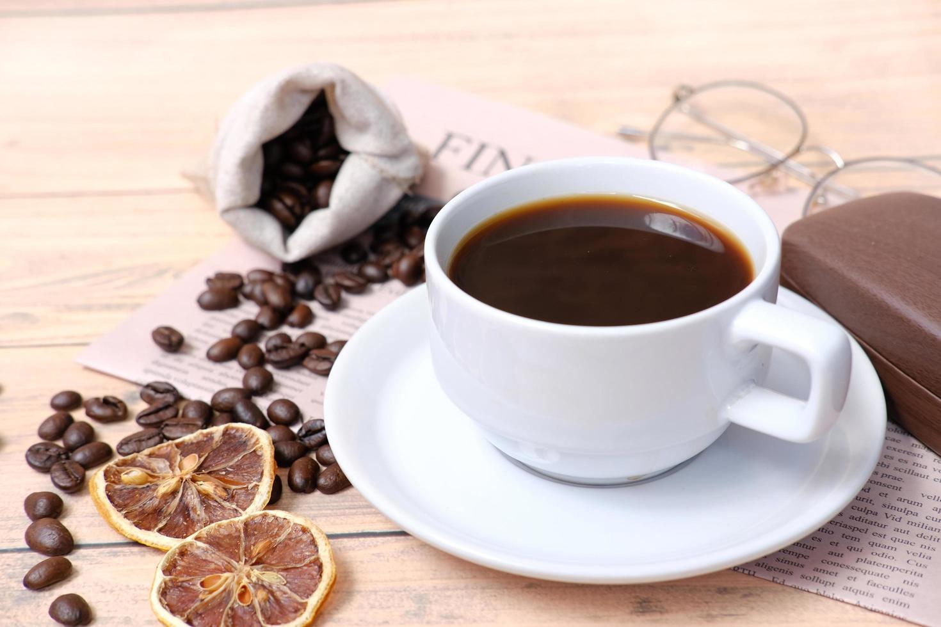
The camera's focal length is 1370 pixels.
Tell me the distance from the viewpoint to the black coffee located at [600, 260]. Answer: 36 cm
please estimate depth for the burlap sack located at [354, 180] Answer: 50 cm
What's the z-distance of the cup handle located at [819, 361] from the camera? Answer: 31 cm
Note to self: check how much farther the dried citrus slice located at [186, 483] is from the camera than the white coffee cup located at [635, 364]. Answer: 6 cm
Are the camera and the white saucer located at [570, 517] separated by more than 50 cm? True or false? Answer: False
How far apart are the burlap sack located at [354, 180] and the black coffee located at [600, 260] in real space, point to point? Answer: 16 cm
